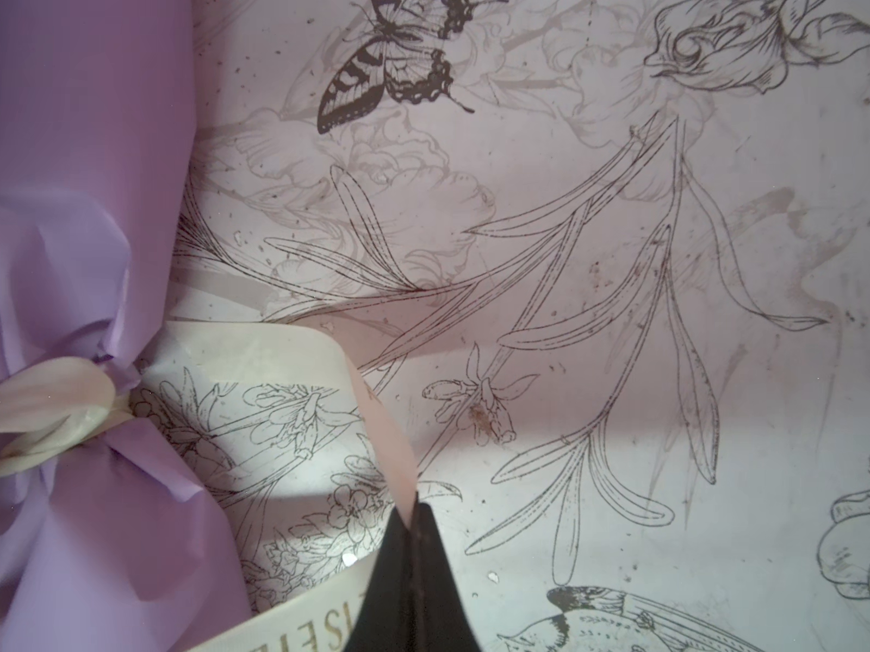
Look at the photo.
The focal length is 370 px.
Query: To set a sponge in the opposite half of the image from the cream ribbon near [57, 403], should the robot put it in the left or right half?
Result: right
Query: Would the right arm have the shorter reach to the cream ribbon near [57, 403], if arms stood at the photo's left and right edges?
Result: no
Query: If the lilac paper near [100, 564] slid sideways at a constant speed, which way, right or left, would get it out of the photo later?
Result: right
